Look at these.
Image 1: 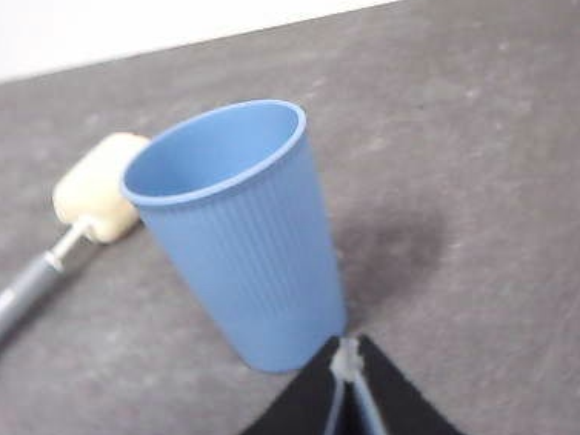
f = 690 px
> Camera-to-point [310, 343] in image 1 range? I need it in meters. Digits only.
0.316
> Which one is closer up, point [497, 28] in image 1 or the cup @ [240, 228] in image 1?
cup @ [240, 228] in image 1
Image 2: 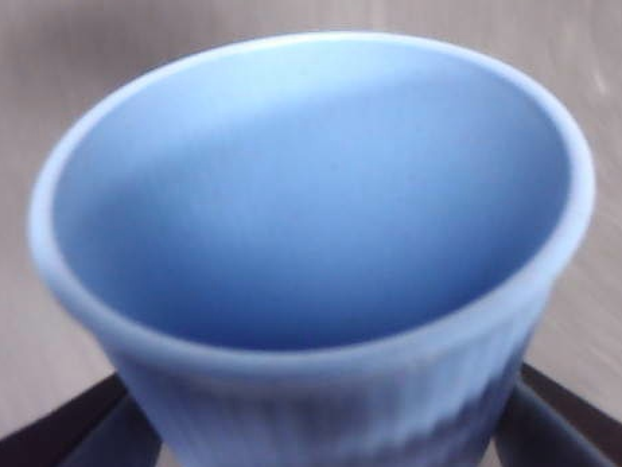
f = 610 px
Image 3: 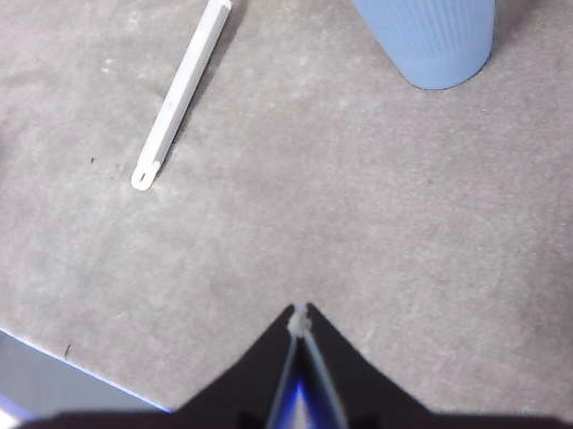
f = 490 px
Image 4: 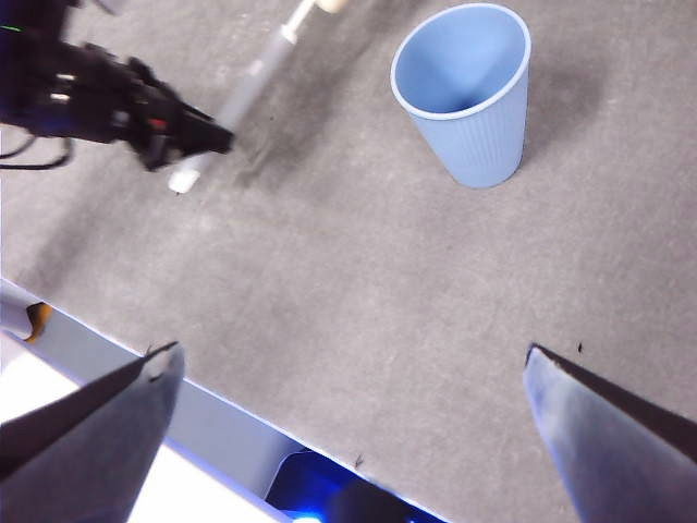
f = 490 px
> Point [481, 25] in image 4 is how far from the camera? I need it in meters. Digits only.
0.307
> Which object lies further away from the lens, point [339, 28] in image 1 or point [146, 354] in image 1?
point [339, 28] in image 1
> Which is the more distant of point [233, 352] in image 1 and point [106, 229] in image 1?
point [106, 229] in image 1
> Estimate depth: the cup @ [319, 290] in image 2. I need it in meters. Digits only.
0.149
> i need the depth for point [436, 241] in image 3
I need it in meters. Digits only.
0.264
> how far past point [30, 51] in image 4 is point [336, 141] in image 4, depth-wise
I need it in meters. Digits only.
0.157
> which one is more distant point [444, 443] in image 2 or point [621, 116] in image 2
point [621, 116] in image 2
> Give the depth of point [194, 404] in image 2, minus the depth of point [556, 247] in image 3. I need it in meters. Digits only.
-0.165
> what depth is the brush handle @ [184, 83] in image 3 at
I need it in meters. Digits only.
0.379
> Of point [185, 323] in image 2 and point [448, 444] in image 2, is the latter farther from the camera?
no
